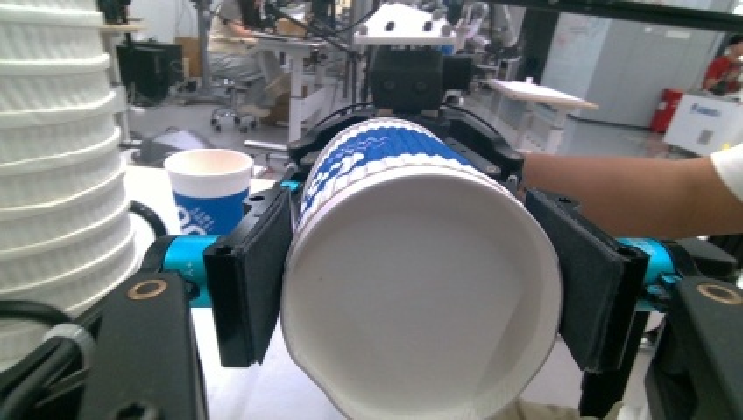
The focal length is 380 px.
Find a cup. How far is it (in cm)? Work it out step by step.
Pixel: (212, 205)
Edges: (174, 191), (247, 191)
Apparent span = 247 − 174 = 73 px
True span ≈ 6.4 cm
Depth = focal length × true span ÷ apparent span = 380 × 6.4 ÷ 73 = 33.3 cm
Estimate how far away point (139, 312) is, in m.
0.061
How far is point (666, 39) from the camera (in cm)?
403.1
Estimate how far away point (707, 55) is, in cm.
406.6
